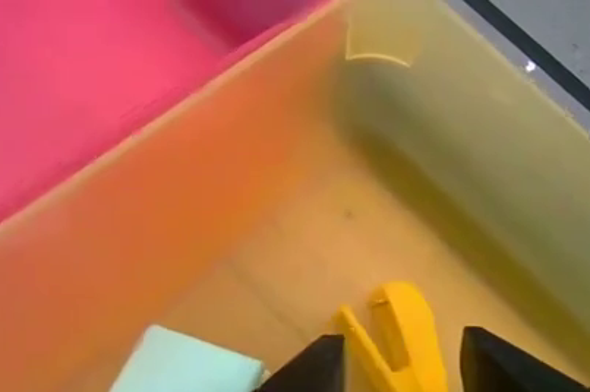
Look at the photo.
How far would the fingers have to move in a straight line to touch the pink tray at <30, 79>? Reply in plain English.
Distance from the fingertips to the pink tray at <30, 79>: 0.157 metres.

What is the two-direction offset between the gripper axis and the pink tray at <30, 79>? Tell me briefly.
The gripper should go 0.123 metres left and 0.059 metres up.

